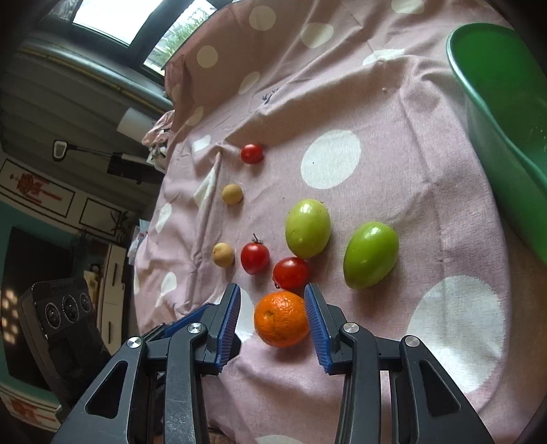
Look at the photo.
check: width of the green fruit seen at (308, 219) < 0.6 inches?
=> No.
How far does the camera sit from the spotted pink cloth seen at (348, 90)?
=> 6.9 inches.
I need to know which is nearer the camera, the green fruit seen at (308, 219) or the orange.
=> The orange.
